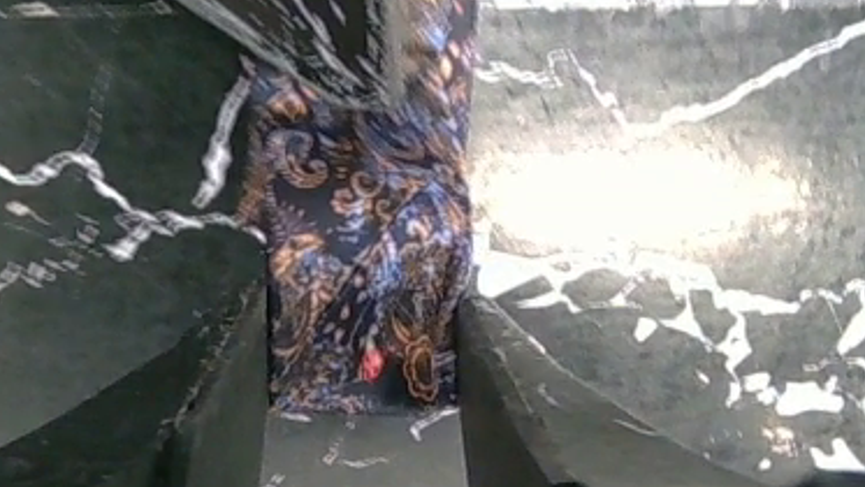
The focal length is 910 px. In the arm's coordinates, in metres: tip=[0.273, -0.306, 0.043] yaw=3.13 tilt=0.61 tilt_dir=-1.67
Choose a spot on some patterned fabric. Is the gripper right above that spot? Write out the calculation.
Patterned fabric: at (355, 193)
Where the gripper would land: (365, 275)
Gap right in the image ≈ -0.001 m
Gap up in the image ≈ 0.015 m
Image right, in the arm's axes = (cos(yaw), sin(yaw)) = (cos(3.13), sin(3.13)) = (-1.000, 0.012)
Image up, in the arm's axes = (-sin(yaw), cos(yaw)) = (-0.012, -1.000)
Move = gap right × image right + gap up × image up = -0.001 × (-1.000, 0.012) + 0.015 × (-0.012, -1.000) = (0.001, -0.015) m
Goal = tip + move = (0.273, -0.306) + (0.001, -0.015) = (0.274, -0.321) m
Distance to move = √(0.001² + (-0.015)²) = 0.015 m
Lined up (within 0.02 m)? 0.015 < 0.02, so yes
